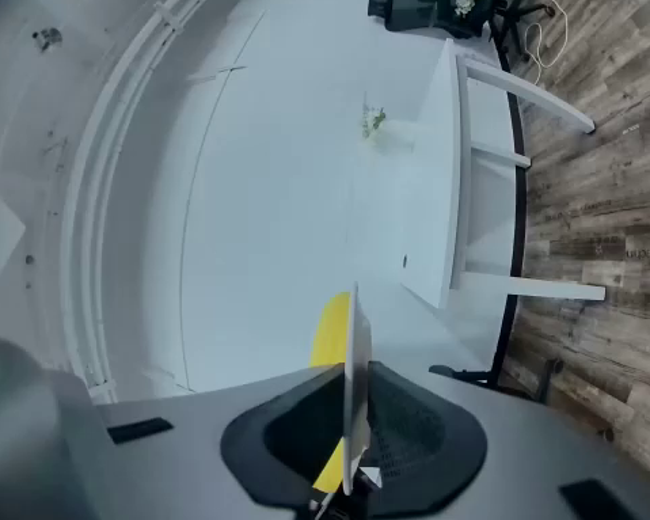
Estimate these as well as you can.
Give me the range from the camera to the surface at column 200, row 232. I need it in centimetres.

Approximately 129.8 cm.

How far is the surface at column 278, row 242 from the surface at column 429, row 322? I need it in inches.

It comes to 39.0 in.

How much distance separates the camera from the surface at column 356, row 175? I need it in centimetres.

Around 111.2 cm.

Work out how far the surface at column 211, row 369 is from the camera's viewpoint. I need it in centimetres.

About 130.1 cm from the camera.

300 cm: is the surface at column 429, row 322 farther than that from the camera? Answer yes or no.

No

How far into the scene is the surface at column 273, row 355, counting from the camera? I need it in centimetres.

120.9 cm or so.

